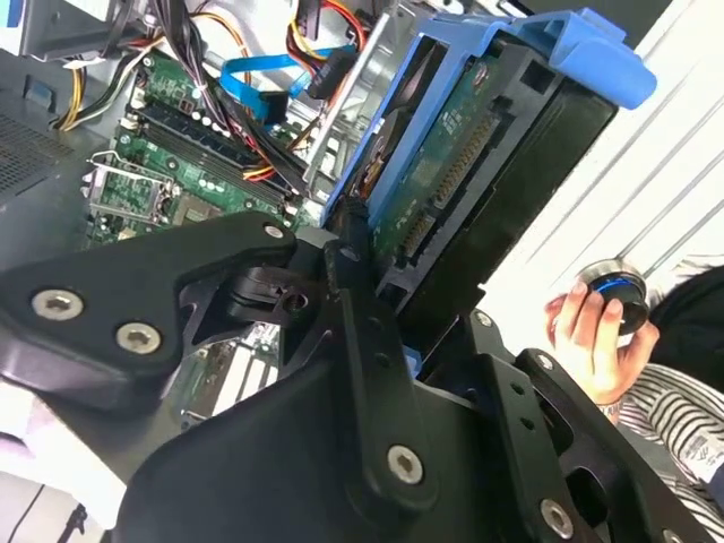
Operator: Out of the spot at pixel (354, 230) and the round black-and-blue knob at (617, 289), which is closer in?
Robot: The spot at pixel (354, 230).
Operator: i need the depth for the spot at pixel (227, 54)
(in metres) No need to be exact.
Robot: 0.36 m.
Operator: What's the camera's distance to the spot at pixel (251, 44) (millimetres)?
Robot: 360 mm.
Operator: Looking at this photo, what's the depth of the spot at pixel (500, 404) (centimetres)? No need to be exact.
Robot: 8 cm.
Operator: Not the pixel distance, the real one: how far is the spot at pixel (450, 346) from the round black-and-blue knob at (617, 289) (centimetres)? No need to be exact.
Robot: 39 cm.
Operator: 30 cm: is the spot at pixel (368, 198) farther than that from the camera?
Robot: No.
